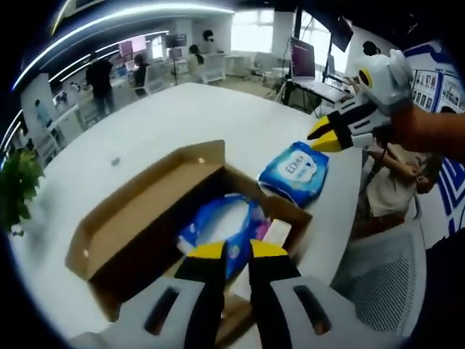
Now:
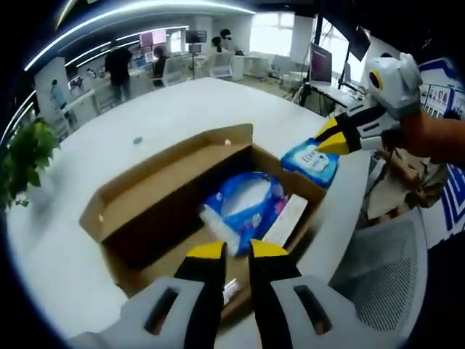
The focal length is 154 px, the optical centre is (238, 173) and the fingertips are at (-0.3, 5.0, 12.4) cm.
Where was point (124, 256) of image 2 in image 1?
[113, 289]
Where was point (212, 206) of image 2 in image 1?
[187, 238]
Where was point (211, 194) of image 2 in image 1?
[186, 225]
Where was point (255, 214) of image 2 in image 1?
[232, 245]
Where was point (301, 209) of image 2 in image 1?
[285, 233]
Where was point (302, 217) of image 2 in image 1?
[288, 240]
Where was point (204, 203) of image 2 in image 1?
[180, 235]
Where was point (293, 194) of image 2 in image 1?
[274, 218]
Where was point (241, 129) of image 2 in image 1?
[213, 147]
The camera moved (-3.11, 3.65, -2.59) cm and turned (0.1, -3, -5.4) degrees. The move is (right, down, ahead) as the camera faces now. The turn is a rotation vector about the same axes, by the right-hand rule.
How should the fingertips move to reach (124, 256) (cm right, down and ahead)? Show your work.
Match in image 1: (113, 289)
Lens distortion: too large to triangulate
Estimated depth ≈ 15.5 cm
Right of the camera ≈ -16.8 cm
Down from the camera ≈ 12.3 cm
Offset = (right, down, depth) − fingertips = (-16.8, 12.3, 15.5) − (-0.3, 5.0, 12.4) = (-16.5, 7.3, 3.1) cm
Would closing now pinch that exact spot? no
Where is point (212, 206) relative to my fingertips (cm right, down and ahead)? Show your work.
Match in image 1: (187, 238)
Lens distortion: too large to triangulate
Estimated depth ≈ 22.4 cm
Right of the camera = (x − centre x) × depth ÷ focal length = (212 − 238) × 22.4 ÷ 154 = -3.8 cm
Down from the camera = (y − centre y) × depth ÷ focal length = (206 − 173) × 22.4 ÷ 154 = 4.8 cm
Offset = (right, down, depth) − fingertips = (-3.8, 4.8, 22.4) − (-0.3, 5.0, 12.4) = (-3.5, -0.2, 10.0) cm
Would closing now pinch that exact spot? no
